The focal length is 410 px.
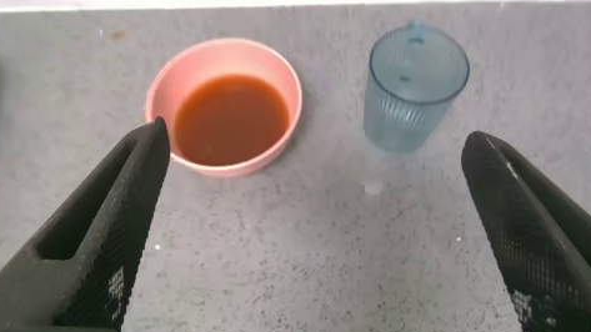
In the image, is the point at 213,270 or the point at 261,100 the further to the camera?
the point at 261,100

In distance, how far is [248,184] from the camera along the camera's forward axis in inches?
16.76

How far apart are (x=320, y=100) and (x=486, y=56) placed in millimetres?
206

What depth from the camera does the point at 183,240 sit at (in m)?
0.402

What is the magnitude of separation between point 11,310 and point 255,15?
0.510 meters

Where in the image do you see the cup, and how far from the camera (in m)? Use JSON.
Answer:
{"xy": [416, 89], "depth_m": 0.407}

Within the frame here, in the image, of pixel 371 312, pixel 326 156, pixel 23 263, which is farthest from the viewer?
pixel 326 156

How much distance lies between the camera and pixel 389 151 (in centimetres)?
43.5

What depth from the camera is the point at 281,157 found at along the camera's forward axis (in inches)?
17.21

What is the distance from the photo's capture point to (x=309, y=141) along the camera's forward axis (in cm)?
44.4

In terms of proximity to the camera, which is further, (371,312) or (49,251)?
(371,312)

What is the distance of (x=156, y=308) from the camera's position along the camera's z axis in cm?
37.6

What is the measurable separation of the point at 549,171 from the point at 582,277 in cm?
40.0

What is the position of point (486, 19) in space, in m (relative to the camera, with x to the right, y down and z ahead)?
(0.238, -0.183, 0.509)

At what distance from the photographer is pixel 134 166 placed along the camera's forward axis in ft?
0.322

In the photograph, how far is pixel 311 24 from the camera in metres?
0.515

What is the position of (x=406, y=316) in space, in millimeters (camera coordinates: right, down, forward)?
(99, 134, 367)

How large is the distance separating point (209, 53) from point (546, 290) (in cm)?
38.8

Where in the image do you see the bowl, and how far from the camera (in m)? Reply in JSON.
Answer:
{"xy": [223, 107], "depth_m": 0.441}
